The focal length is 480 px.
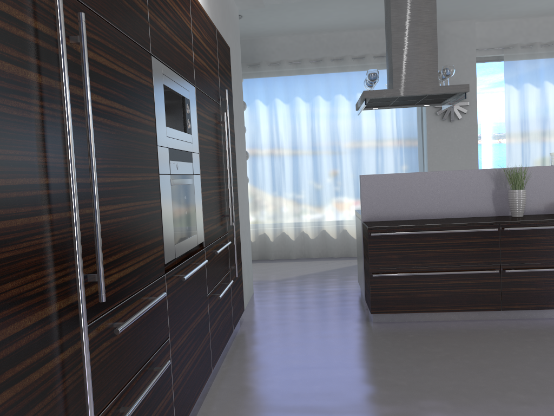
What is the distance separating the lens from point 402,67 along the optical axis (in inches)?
178

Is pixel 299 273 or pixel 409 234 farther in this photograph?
pixel 299 273

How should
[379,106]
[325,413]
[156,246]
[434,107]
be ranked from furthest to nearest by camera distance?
[434,107], [379,106], [325,413], [156,246]

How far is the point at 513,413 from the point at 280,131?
18.5 ft

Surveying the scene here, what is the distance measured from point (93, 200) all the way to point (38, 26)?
498 mm

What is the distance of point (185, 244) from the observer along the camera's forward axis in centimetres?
259

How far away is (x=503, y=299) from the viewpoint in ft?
13.4

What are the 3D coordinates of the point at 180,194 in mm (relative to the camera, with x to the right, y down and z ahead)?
(-508, -73, 2539)

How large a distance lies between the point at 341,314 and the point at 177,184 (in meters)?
2.63

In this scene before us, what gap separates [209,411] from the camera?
9.04 ft

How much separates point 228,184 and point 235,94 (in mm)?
1501

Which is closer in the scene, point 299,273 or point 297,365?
point 297,365

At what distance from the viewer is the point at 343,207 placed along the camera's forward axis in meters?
7.57

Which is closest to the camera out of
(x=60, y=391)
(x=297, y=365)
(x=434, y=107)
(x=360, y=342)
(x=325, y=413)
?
(x=60, y=391)

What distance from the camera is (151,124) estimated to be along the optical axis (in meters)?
2.13

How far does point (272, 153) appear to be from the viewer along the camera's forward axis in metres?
7.55

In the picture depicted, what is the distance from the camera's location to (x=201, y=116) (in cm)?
309

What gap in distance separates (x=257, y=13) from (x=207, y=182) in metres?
4.03

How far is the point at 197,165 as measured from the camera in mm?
2928

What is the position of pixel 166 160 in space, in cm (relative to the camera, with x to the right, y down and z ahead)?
(-53, -23, 231)

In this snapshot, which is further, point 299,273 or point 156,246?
point 299,273

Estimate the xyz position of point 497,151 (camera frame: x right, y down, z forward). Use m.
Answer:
(3.44, -0.87, 7.48)

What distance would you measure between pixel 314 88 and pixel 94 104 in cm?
620
